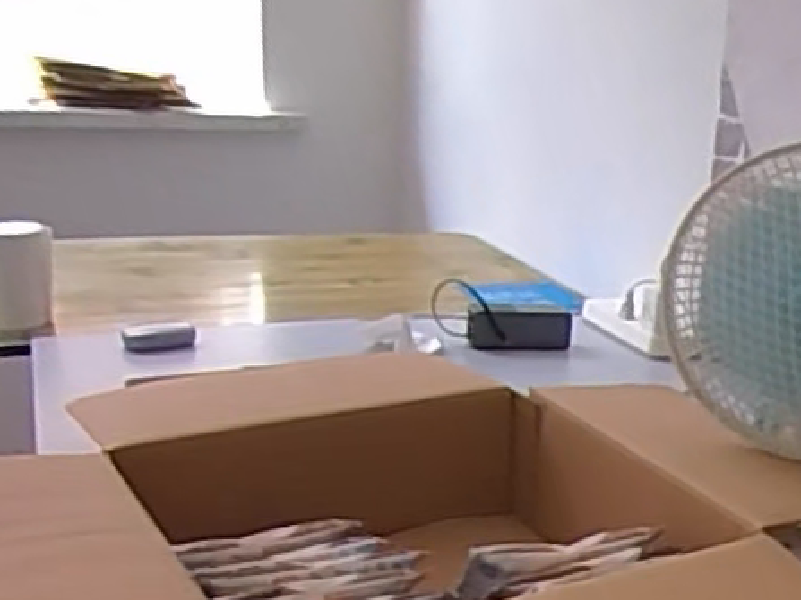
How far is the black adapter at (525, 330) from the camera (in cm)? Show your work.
Edge pixels: (466, 329), (571, 330)
True size ≈ 13.6 cm
Apparent size = √((571 - 466)² + (330 - 329)²) = 105 px
Focal length ≈ 1120 px
Depth = focal length · true size / apparent size = 1120 · 13.6 / 105 = 145.1 cm
